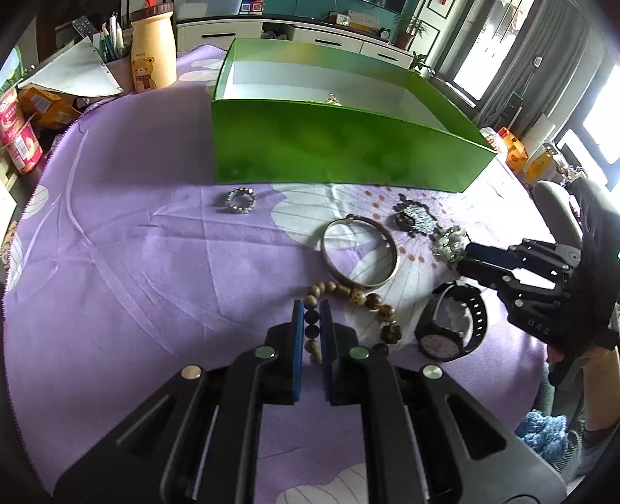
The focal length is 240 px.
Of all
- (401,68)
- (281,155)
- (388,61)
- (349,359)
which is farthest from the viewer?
(388,61)

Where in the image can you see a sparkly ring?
(241, 201)

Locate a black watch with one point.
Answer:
(452, 330)

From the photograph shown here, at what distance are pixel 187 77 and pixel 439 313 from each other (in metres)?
0.439

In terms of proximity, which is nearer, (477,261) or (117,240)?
(117,240)

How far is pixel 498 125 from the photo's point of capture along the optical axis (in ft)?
4.591

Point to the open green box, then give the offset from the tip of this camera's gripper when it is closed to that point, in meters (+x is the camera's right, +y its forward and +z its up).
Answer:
(341, 147), offset (0.023, 0.031, 0.106)

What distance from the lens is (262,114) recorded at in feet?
0.412

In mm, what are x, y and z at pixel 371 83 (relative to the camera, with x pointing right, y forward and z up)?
(94, 293, 247)

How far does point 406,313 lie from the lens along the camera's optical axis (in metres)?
0.152

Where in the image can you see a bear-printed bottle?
[151,50]

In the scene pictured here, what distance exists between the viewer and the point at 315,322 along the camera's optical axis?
123mm

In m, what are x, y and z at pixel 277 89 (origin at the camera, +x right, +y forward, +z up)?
(-0.043, 0.268, 0.210)

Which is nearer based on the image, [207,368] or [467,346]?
[207,368]

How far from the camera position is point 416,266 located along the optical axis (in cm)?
17.5

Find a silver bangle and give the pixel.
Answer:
(360,254)

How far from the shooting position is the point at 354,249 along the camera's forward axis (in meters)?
0.169

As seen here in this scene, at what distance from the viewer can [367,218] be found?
182 mm

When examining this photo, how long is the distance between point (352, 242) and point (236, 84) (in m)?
0.270

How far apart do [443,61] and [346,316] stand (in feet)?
10.529

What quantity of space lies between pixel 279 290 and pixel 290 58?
0.964ft

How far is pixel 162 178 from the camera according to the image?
16.2 cm

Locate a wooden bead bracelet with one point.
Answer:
(372, 301)
